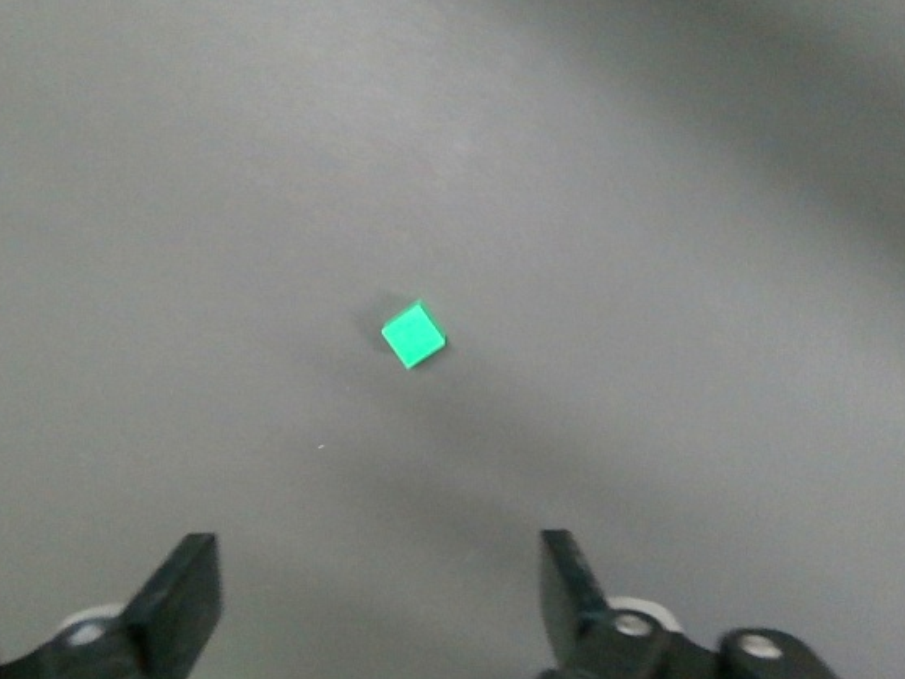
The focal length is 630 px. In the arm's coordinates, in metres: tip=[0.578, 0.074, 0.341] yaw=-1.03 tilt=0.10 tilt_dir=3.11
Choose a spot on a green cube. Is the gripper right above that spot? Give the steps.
Green cube: at (413, 333)
Going straight down, the gripper lands at: (430, 349)
Error right in the image ≈ -0.013 m
Error up in the image ≈ 0.013 m
Image right, in the arm's axes = (cos(yaw), sin(yaw)) = (cos(-1.03), sin(-1.03)) = (0.515, -0.857)
Image up, in the arm's axes = (-sin(yaw), cos(yaw)) = (0.857, 0.515)
Move = error right × image right + error up × image up = -0.013 × (0.515, -0.857) + 0.013 × (0.857, 0.515) = (0.004, 0.018) m
New position = tip + move = (0.578, 0.074) + (0.004, 0.018) = (0.582, 0.092) m
Distance to move = √(0.004² + 0.018²) = 0.018 m
Lined up (within 0.02 m)? 0.018 < 0.02, so yes
